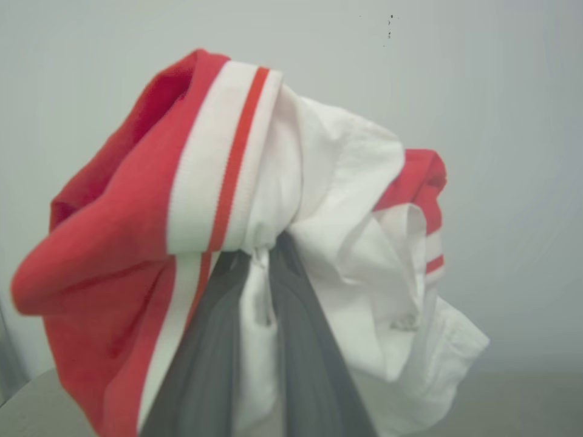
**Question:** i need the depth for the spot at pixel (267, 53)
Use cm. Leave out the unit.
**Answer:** 49.2

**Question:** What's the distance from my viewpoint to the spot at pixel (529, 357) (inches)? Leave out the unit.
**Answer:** 26.2

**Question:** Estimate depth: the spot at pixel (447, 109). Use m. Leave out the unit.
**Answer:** 0.524

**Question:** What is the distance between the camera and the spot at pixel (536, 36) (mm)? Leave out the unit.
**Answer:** 494

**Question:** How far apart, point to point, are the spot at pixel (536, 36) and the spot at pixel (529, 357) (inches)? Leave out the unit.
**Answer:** 25.3

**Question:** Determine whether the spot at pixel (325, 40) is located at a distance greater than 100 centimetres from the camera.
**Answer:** no

